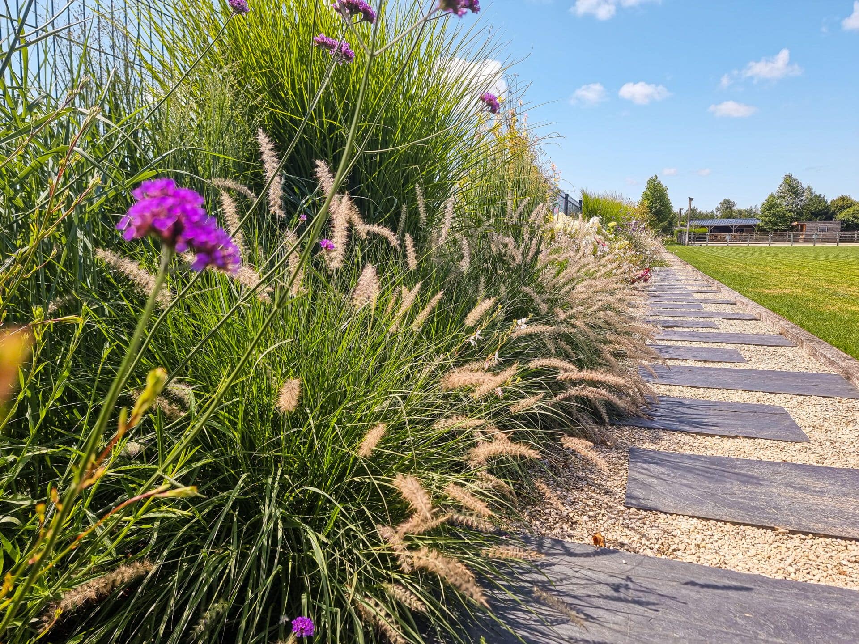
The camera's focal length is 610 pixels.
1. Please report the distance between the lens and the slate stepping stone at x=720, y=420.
Roughly 2.71 m.
